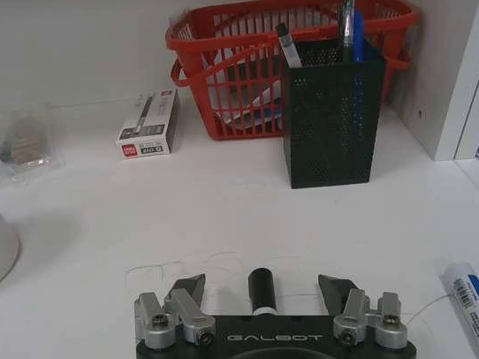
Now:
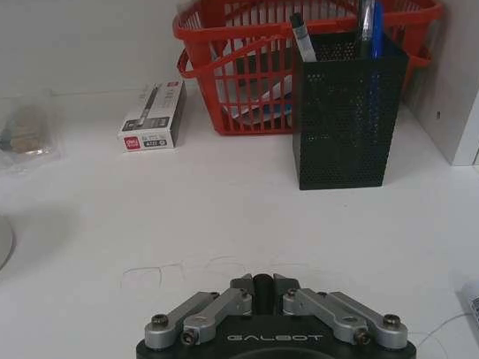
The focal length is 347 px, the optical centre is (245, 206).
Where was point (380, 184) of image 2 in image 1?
[367, 180]
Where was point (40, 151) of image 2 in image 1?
[40, 161]
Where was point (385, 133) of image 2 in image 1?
[369, 132]
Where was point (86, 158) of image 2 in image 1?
[85, 167]
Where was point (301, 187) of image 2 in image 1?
[293, 186]
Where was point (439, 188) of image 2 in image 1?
[423, 182]
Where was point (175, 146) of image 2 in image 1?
[171, 152]
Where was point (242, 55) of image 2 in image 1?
[232, 63]
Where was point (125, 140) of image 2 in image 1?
[123, 147]
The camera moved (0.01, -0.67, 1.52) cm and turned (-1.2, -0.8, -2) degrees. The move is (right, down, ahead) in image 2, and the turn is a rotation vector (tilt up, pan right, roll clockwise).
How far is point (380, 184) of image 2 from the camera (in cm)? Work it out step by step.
Match in image 1: (367, 180)
Lens distortion: small
Without the rotation = (367, 180) rotated by (1.2, 0.8, 2) degrees = (374, 177)
Shift in y = 177 - 184 = -7 px, too small to triangulate
Estimated depth ~ 29.6 cm
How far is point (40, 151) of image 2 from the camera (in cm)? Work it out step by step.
Match in image 1: (40, 161)
Lens distortion: small
Without the rotation = (40, 161) rotated by (1.2, 0.8, 2) degrees = (48, 147)
Shift in x = 48 - 40 = 8 px, too small to triangulate
Estimated depth ~ 37.7 cm
